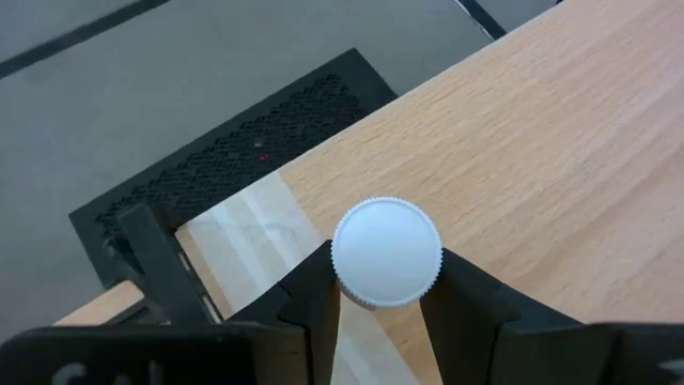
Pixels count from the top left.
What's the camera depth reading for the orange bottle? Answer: 8.4 centimeters.
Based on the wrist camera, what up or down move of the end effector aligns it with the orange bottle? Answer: 1.4 centimeters up.
